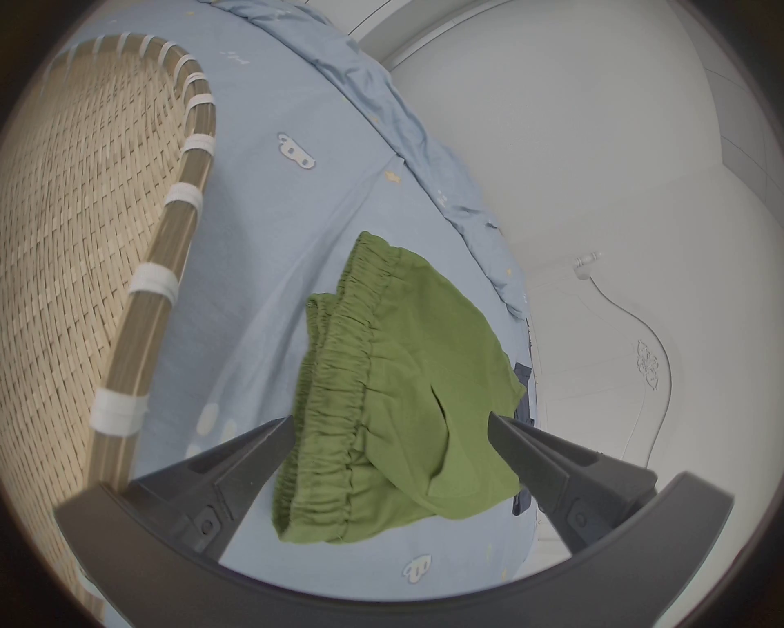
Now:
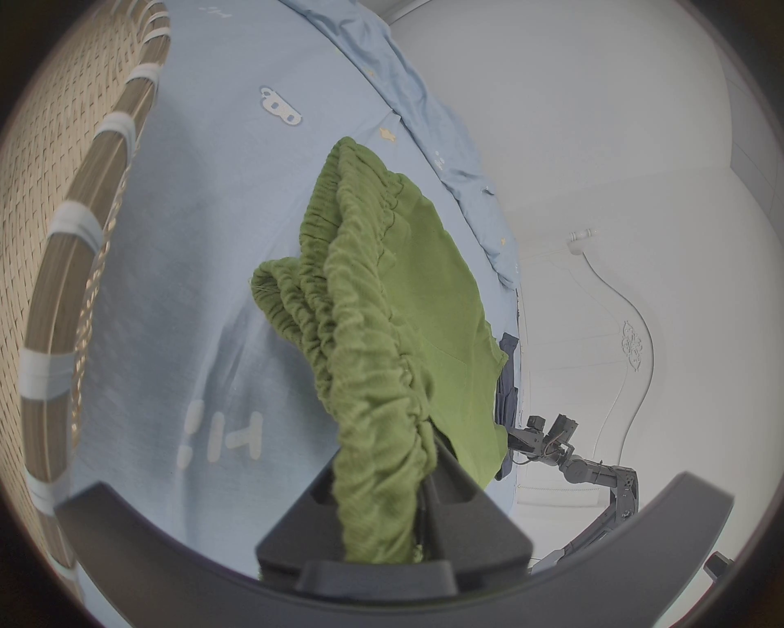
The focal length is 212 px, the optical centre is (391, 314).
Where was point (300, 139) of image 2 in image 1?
[314, 182]
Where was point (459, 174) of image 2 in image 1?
[462, 210]
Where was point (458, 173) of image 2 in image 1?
[460, 209]
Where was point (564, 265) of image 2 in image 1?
[572, 290]
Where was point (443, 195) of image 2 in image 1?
[447, 231]
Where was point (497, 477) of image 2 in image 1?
[515, 512]
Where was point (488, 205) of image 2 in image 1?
[491, 237]
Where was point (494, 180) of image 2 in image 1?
[497, 214]
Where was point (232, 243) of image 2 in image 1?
[255, 268]
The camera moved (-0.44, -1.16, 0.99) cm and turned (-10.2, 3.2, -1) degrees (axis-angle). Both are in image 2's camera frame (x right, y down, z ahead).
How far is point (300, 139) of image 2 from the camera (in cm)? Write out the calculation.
Match in image 1: (314, 182)
Lens distortion: too large to triangulate
Depth ~ 14.3 cm
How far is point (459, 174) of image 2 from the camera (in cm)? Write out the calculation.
Match in image 1: (462, 210)
Lens distortion: too large to triangulate
Depth ~ 44.2 cm
